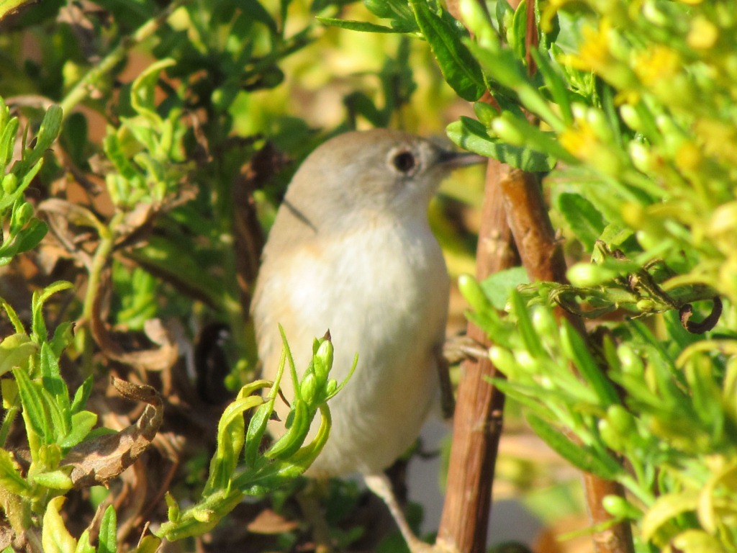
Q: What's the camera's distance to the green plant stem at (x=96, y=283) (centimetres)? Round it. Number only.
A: 34
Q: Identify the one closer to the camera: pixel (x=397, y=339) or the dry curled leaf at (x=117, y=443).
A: dry curled leaf at (x=117, y=443)
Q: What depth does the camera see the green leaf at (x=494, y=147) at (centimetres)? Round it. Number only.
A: 26
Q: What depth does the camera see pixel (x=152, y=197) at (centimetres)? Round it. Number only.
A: 34
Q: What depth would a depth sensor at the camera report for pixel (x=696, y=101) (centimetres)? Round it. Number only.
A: 21
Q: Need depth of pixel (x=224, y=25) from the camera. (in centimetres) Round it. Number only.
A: 40
